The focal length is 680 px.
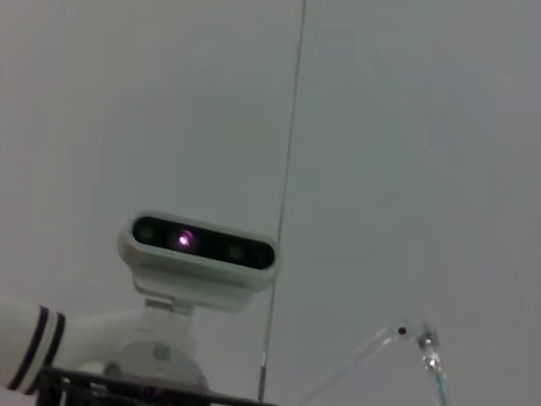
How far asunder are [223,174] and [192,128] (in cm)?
6.7

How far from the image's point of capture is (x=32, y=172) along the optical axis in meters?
0.819

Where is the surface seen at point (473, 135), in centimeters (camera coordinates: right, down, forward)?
(25.8, -8.6, 86.7)

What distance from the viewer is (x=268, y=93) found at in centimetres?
84.4

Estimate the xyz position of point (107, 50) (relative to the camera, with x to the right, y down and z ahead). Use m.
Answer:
(-0.194, -0.182, 0.826)

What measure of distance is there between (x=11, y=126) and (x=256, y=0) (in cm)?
32.7

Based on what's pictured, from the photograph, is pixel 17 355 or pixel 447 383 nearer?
pixel 17 355

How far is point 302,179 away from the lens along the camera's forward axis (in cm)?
85.0

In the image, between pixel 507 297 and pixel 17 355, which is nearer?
pixel 17 355

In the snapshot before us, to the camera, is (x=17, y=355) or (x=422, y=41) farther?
(x=422, y=41)

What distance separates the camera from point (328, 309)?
0.858 m

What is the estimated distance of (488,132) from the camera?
2.850ft

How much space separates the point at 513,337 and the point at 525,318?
0.029m

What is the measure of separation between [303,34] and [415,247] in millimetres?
302

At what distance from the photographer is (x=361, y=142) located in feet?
2.808

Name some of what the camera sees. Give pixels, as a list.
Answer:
- glasses hinge (424,337)

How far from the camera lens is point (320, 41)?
0.848m

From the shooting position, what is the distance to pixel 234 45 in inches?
33.04
